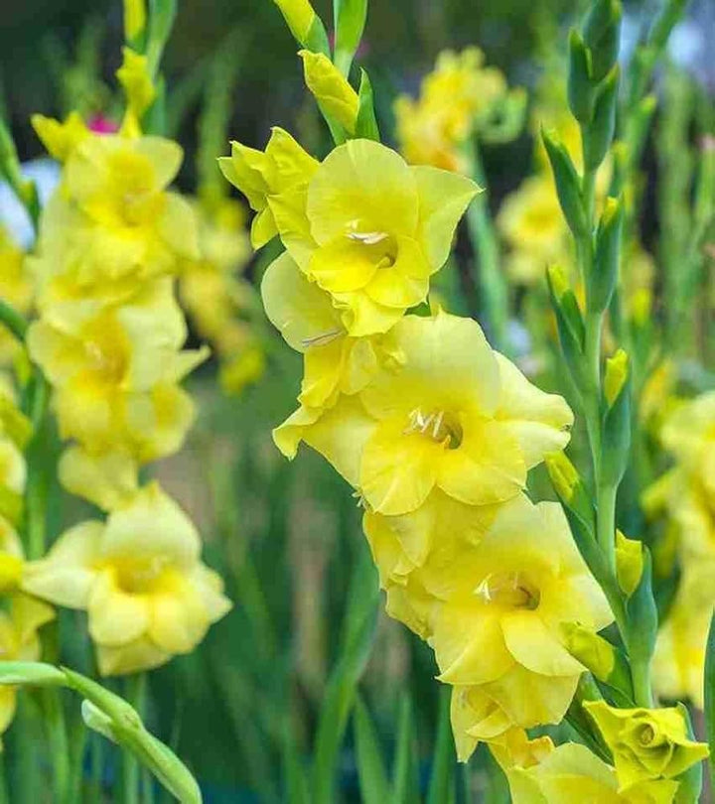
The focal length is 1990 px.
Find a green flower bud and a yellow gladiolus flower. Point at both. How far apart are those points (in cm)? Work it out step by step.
Green flower bud: at (606, 256), depth ≈ 73.3 cm
Yellow gladiolus flower: at (437, 421), depth ≈ 70.8 cm
Offset in the image plane ≈ 8.7 cm
Depth offset = 73.3 - 70.8 = 2.5 cm
Distance = √(offset in the image plane² + depth offset²) = √(8.7² + 2.5²) = 9.1 cm
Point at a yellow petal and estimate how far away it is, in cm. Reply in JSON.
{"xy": [362, 193], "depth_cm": 69.2}
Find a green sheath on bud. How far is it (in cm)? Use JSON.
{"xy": [616, 419], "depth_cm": 71.9}
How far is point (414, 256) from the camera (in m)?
0.693
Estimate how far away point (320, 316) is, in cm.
70.8
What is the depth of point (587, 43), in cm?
74.1
